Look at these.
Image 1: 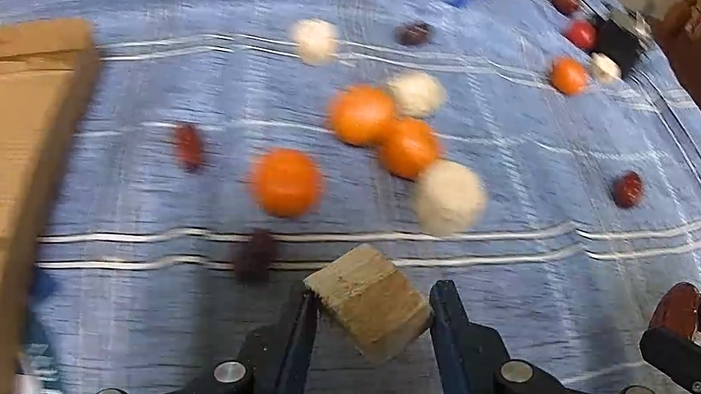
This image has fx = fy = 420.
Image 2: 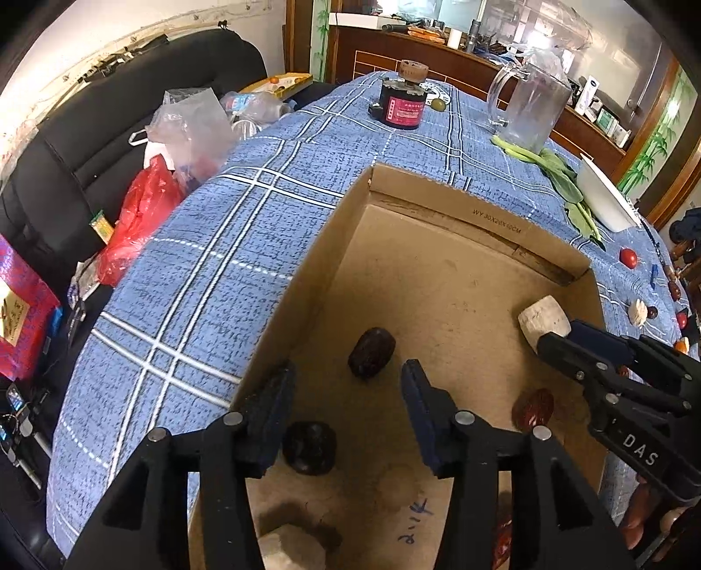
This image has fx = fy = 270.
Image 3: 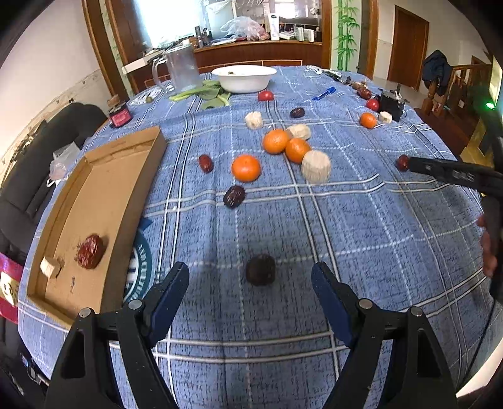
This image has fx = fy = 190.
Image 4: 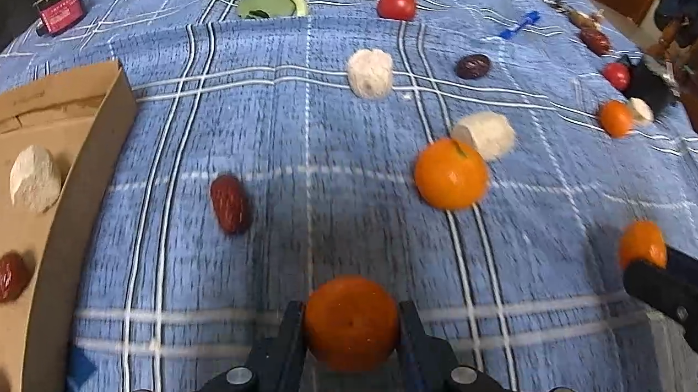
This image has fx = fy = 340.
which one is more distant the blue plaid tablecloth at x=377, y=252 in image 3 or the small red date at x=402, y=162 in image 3 small red date
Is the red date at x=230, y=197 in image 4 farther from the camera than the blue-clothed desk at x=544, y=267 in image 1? no
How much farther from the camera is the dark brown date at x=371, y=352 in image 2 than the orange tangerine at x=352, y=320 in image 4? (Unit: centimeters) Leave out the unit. 2.8
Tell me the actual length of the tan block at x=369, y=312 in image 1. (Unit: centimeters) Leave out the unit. 3.0
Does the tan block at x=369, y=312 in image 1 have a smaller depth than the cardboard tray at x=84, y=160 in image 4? yes
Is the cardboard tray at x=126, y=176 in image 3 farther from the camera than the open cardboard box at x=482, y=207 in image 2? yes
